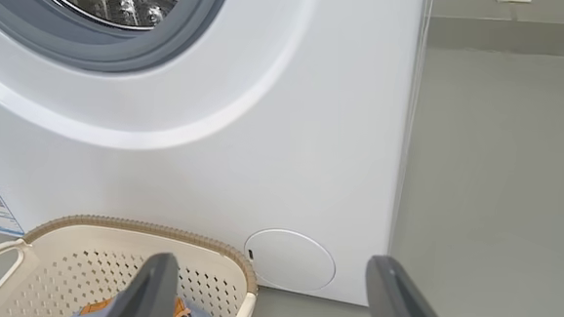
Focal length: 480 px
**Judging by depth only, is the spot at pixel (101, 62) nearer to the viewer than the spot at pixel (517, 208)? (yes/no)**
Yes

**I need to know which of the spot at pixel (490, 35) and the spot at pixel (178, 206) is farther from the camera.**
spot at pixel (490, 35)

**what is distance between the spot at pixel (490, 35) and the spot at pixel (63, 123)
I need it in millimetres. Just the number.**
827

